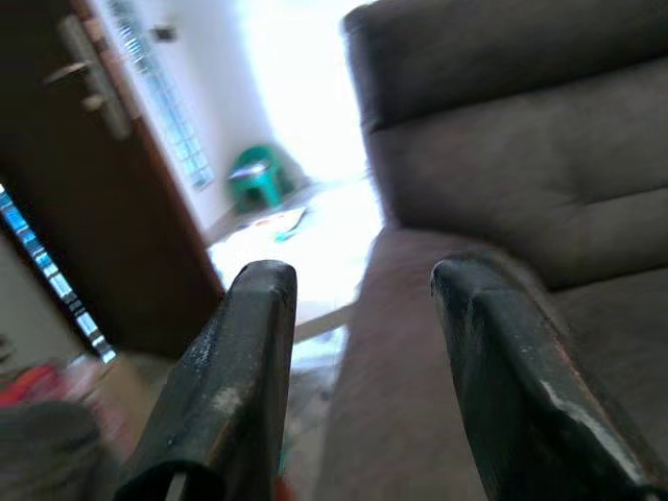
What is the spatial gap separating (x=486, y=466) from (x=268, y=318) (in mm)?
47

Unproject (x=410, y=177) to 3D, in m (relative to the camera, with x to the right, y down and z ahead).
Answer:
(0.124, -0.115, 0.713)

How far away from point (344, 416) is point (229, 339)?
0.357 m

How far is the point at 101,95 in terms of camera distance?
0.988 metres

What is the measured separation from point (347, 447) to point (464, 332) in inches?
12.41

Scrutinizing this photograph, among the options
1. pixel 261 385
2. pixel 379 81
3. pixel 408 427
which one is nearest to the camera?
pixel 261 385

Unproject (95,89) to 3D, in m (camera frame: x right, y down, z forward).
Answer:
(-0.567, -0.368, 0.989)

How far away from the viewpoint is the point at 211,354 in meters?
0.062

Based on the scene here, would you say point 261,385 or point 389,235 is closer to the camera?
point 261,385

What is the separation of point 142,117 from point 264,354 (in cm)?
109.9

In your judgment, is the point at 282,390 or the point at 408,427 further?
the point at 408,427

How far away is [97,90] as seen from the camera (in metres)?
0.986

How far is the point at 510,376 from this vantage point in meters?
0.061

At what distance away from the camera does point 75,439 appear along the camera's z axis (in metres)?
0.528

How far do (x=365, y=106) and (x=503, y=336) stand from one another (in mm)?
727

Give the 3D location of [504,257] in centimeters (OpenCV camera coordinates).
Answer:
(26.5, 1.8, 66.6)

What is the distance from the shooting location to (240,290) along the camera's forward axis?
7.8 centimetres

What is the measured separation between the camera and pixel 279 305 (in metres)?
0.075

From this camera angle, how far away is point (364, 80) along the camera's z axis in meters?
0.726

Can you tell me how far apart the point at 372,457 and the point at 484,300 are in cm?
30.4

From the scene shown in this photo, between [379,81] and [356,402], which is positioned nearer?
[356,402]

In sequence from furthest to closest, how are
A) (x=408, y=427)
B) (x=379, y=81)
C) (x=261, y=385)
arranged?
(x=379, y=81) → (x=408, y=427) → (x=261, y=385)

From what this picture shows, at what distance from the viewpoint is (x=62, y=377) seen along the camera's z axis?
32.88 inches
